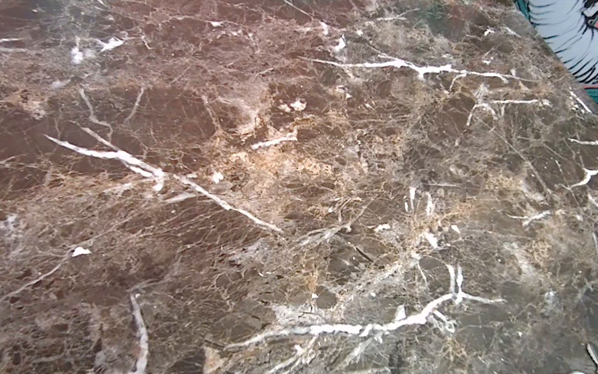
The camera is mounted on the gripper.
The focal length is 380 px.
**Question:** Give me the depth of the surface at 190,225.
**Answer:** 26.6 centimeters

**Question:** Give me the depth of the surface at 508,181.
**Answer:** 38.2 centimeters

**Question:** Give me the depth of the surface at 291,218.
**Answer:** 29.0 centimeters

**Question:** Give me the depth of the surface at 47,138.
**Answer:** 27.4 centimeters

